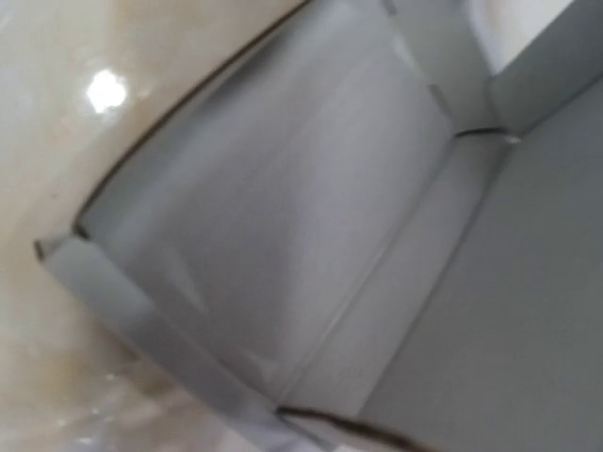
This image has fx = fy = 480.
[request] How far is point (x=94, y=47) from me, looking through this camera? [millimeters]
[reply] Approximately 101 mm
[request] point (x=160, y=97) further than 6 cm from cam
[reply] Yes
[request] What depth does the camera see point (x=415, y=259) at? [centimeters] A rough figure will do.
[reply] Approximately 14 cm
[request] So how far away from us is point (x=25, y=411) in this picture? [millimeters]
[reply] Approximately 101 mm
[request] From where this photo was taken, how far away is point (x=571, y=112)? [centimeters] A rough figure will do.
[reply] Approximately 13 cm
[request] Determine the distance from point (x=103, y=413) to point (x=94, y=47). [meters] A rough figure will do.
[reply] Approximately 0.09 m
